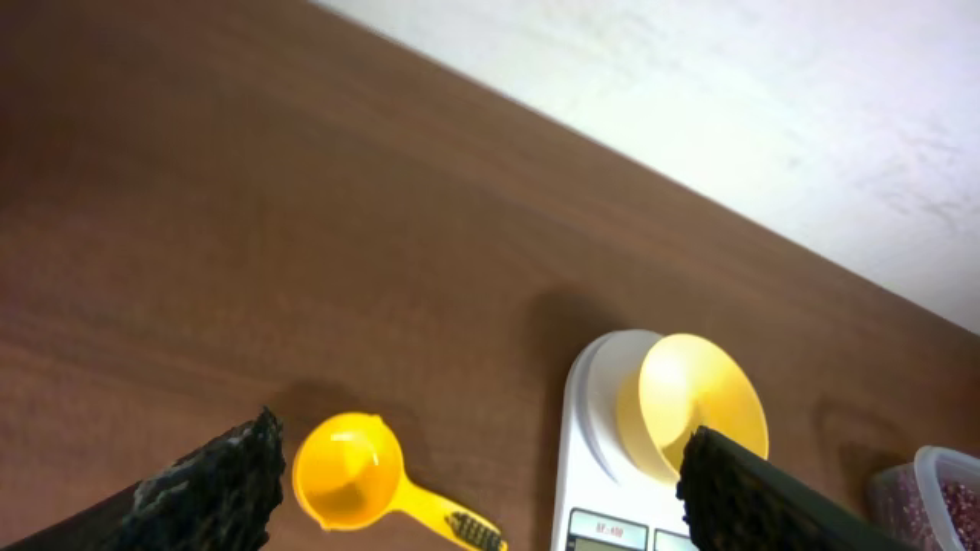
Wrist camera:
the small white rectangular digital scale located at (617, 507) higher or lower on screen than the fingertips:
lower
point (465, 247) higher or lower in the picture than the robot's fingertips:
higher
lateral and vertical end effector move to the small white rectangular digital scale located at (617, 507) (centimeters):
9.4 right and 24.3 down
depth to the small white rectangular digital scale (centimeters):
36.7
